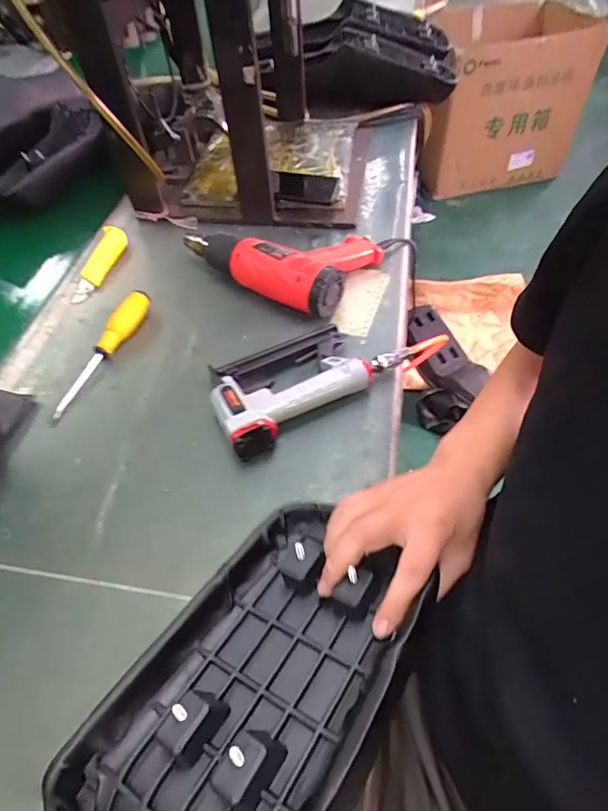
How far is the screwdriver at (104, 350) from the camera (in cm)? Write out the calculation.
Edges: (151, 302), (51, 419)
Actual span across the line of sight ≈ 20.7 cm
Span in pixels = √((151 - 51)² + (419 - 302)²) = 154 px
Focal length ≈ 480 px
Depth = focal length × actual span / span in pixels = 480 × 20.7 / 154 = 64.5 cm
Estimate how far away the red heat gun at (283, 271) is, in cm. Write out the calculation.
Edges: (185, 246), (384, 249)
Actual span across the line of sight ≈ 30.1 cm
Span in pixels = √((384 - 185)² + (249 - 246)²) = 199 px
Depth = focal length × actual span / span in pixels = 480 × 30.1 / 199 = 72.6 cm
